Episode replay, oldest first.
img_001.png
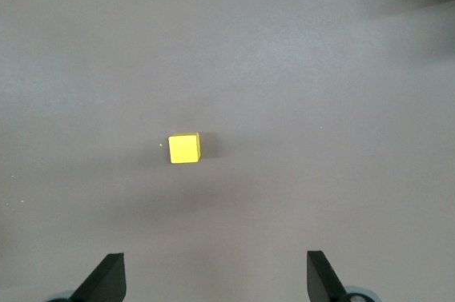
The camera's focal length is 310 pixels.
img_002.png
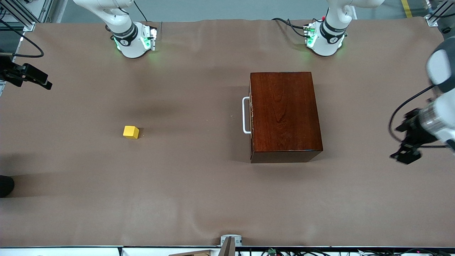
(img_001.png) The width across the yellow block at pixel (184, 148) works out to 56 mm.
